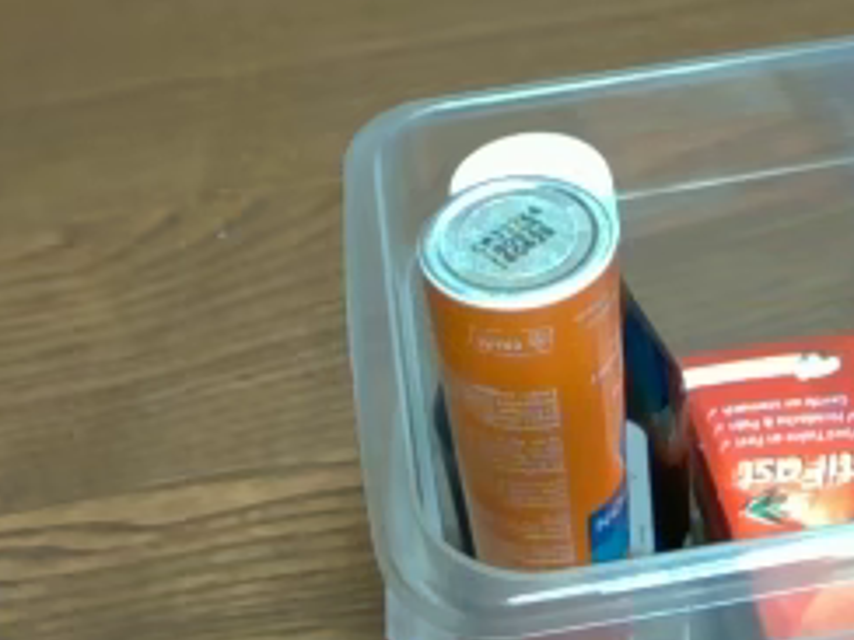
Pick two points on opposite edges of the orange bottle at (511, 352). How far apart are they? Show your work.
Actual size: about 2.5 cm
Opposite edges: (439, 356), (621, 348)
Size in pixels = sqrt((621 - 439)^2 + (356 - 348)^2) = 182 px
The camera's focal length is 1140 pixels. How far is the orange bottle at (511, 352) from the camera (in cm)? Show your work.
Depth = focal length * actual size / size in pixels = 1140 * 2.5 / 182 = 15.7 cm
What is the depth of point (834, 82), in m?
0.27
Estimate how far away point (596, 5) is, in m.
0.49
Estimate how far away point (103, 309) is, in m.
0.36
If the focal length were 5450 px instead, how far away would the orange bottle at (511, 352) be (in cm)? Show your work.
Depth = focal length * actual size / size in pixels = 5450 * 2.5 / 182 = 74.9 cm
